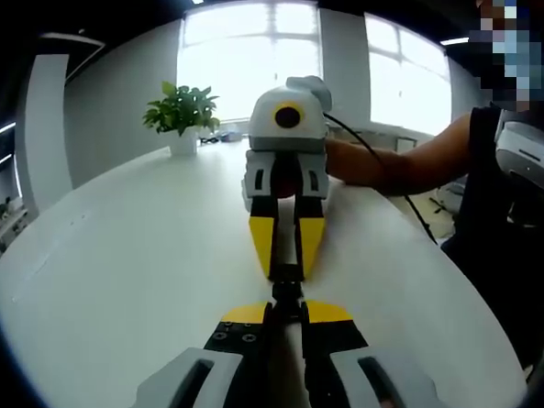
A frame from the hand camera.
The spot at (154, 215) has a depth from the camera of 27.0 centimetres.
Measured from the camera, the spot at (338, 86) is 190.2 centimetres away.
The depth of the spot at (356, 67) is 178.2 centimetres.
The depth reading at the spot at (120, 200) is 34.8 centimetres.
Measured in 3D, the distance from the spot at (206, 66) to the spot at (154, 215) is 235.9 centimetres.
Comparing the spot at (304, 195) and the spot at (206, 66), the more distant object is the spot at (206, 66).
